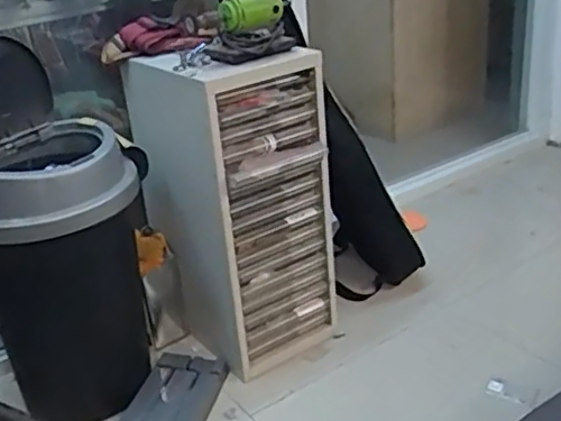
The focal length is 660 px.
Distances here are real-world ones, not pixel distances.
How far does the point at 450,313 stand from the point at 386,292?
7.51 inches

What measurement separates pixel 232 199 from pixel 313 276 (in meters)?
0.334

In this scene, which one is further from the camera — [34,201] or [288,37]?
[288,37]

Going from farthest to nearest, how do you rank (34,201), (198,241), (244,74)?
(198,241) > (244,74) > (34,201)

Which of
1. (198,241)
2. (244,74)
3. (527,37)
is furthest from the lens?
(527,37)

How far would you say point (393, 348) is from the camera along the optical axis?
1661 mm

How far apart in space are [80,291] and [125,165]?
13.26 inches

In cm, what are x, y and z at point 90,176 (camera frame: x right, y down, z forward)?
(-36.1, -6.4, 123.0)

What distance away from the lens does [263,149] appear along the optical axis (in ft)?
4.419

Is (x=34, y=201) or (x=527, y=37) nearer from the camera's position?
(x=34, y=201)

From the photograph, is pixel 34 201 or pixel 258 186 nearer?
pixel 34 201

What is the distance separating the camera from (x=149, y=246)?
161.2cm

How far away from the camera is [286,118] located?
1388mm

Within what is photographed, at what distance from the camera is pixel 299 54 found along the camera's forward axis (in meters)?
1.386

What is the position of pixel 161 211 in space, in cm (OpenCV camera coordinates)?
(-28.6, 0.3, 156.3)

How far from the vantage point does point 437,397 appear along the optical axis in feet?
4.951

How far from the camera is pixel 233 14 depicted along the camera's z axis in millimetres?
1278

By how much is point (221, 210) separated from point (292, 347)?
0.428m

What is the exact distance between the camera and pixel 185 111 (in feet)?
4.334

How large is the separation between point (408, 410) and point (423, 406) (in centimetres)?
3.3

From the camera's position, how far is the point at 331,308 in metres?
1.623

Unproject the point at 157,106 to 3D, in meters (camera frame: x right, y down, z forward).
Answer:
(-0.264, -0.225, 1.399)

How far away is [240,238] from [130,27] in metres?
0.547
